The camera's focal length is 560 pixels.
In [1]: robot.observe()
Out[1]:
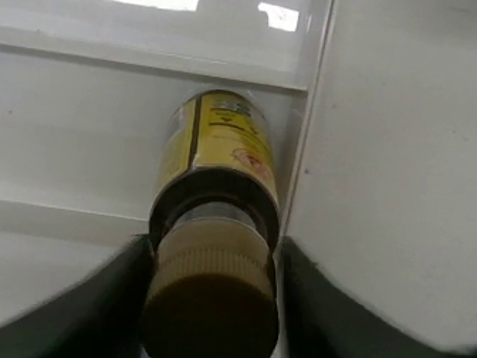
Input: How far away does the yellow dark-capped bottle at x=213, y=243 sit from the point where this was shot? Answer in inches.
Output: It's about 4.5 in away.
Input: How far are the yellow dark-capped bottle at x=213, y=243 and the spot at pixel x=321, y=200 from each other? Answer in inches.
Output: 6.5 in or so.
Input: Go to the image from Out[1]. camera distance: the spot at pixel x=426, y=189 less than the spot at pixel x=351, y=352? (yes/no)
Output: No
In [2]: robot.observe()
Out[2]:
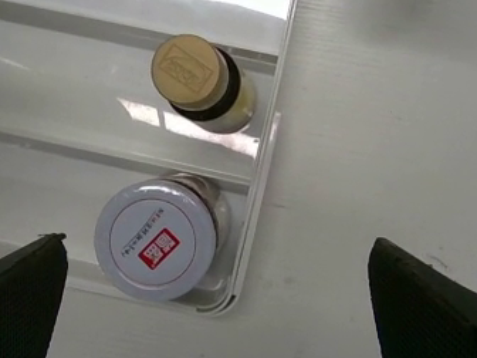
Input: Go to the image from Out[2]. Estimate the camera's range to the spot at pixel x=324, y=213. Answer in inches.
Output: 14.9 in.
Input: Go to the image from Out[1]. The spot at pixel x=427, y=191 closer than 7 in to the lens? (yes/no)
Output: No
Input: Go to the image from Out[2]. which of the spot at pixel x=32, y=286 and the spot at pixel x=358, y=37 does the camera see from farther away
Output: The farther one is the spot at pixel x=358, y=37.
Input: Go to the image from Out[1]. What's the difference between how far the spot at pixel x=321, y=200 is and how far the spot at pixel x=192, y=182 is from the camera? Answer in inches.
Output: 5.0 in more distance.
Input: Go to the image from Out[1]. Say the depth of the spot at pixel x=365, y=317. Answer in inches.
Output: Close to 3.6 in.
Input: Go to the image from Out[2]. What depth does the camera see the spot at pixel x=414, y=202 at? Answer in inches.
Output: Somewhere near 14.8 in.
